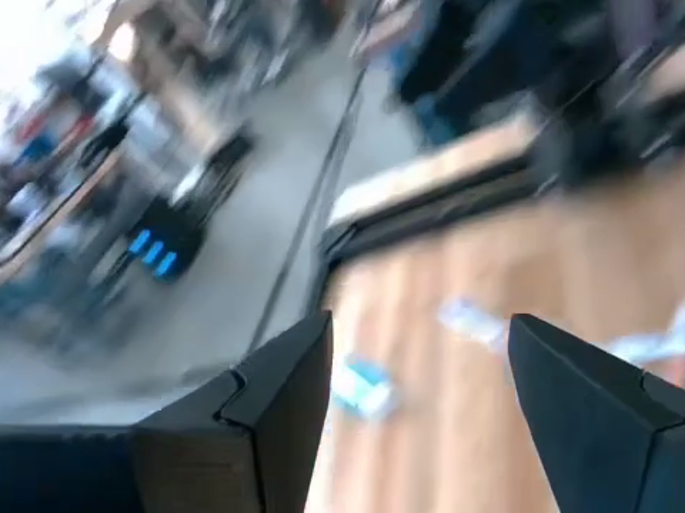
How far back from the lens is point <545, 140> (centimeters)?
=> 54.1
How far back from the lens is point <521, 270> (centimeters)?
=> 45.7
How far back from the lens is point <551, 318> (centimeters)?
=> 39.6
